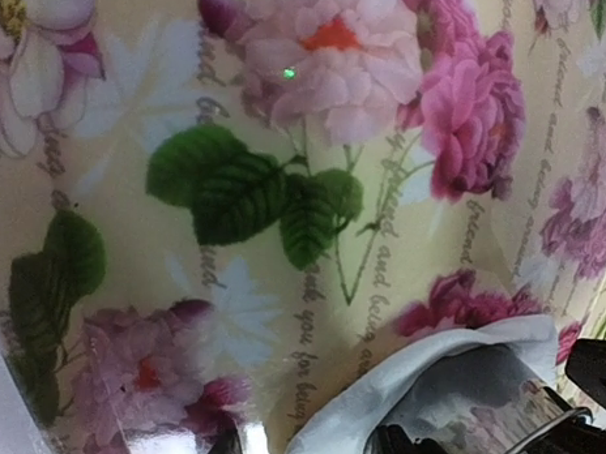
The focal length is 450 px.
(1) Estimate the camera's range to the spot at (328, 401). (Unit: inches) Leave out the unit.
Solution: 3.9
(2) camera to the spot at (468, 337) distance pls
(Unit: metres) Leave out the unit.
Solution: 0.100
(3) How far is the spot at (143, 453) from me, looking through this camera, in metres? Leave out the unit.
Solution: 0.088
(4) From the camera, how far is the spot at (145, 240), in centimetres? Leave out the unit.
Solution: 6.8
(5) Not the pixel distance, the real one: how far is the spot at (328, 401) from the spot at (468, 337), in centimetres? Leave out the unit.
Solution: 3.7
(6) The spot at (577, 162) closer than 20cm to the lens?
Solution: Yes
